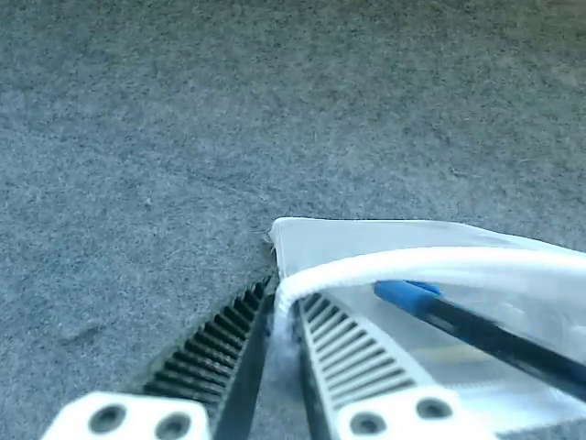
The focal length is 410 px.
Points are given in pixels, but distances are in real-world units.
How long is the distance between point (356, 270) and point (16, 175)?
33.2cm

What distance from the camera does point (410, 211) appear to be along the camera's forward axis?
0.32m

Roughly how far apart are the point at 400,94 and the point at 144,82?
0.732ft

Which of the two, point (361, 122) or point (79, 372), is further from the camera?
point (361, 122)

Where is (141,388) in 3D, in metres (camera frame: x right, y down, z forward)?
(-0.031, 0.034, 0.085)

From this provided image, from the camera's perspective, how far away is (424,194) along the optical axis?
0.32 m

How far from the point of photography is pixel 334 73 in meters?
0.36

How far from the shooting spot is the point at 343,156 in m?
0.34

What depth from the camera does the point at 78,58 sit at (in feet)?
1.23

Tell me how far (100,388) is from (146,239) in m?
0.11

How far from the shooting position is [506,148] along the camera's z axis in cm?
33.5

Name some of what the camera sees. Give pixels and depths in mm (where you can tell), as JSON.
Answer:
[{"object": "pouch", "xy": [366, 240], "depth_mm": 298}, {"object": "pen", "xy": [476, 332]}]

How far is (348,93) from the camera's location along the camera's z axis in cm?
35.6

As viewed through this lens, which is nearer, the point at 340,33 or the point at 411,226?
the point at 411,226

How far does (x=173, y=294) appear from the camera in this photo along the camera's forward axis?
30.4 cm

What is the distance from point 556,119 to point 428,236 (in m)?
0.16

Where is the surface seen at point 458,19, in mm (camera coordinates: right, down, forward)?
(150, -182, 378)
